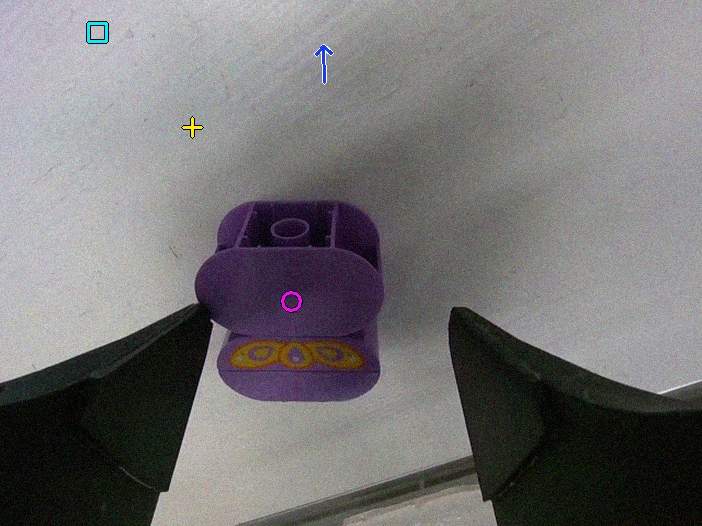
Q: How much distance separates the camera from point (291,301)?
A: The range from the camera to point (291,301) is 0.143 m.
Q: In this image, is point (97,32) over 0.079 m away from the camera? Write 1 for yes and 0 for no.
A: 1
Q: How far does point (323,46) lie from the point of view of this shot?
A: From the lens, point (323,46) is about 0.126 m away.
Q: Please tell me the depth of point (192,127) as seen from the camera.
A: The z-distance from the camera to point (192,127) is 0.141 m.
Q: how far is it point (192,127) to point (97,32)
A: Point (97,32) lies at a distance from point (192,127) of about 0.036 m.
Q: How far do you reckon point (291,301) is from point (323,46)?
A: Taking depth into account, point (291,301) and point (323,46) are 0.079 m apart.
